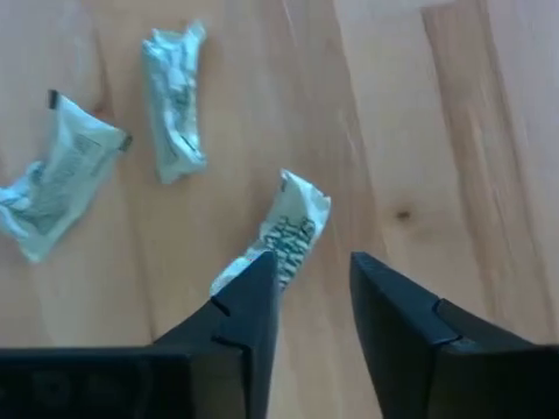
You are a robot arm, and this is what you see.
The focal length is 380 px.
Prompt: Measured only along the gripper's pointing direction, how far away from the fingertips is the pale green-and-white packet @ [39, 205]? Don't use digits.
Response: twenty-six millimetres

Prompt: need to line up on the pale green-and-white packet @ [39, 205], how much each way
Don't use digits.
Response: left ninety-six millimetres, then up eleven millimetres

